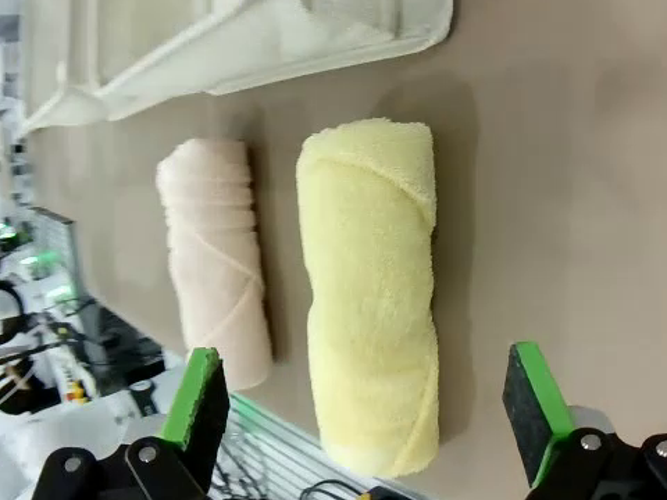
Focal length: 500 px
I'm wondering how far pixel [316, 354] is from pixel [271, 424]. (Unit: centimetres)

55.3

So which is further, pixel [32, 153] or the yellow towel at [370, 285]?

pixel [32, 153]

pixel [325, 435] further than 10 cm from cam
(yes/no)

Yes.

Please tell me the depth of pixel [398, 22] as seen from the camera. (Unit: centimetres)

25.1

